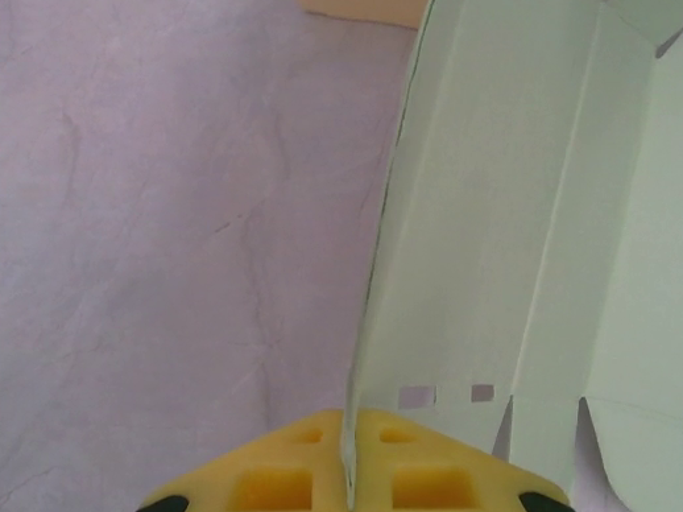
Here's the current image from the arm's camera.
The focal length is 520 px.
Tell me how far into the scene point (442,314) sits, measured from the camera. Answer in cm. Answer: About 11.9 centimeters from the camera.
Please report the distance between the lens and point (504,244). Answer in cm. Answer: Roughly 14.3 centimeters.
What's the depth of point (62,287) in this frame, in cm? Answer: Estimated at 28.9 centimeters.
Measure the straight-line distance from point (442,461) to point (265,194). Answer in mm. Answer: My estimate is 215 millimeters.
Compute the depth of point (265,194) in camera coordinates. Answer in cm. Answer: Around 27.1 centimeters.
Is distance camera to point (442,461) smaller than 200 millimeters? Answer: yes
